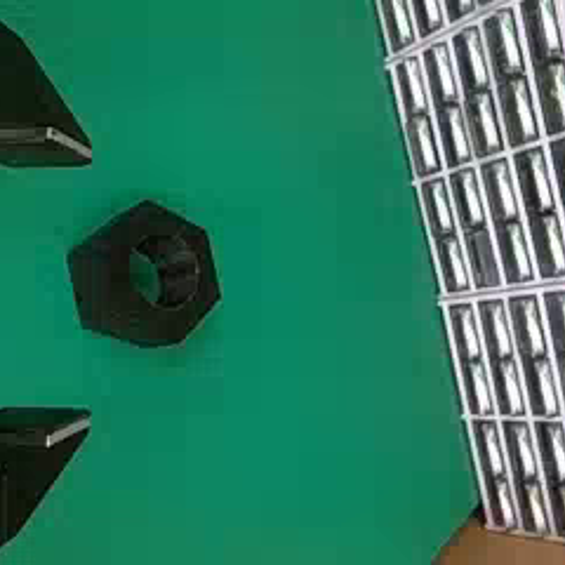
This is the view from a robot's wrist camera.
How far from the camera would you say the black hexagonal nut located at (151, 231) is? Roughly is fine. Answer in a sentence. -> Its depth is about 337mm.
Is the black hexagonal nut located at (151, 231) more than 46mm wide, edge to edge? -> yes
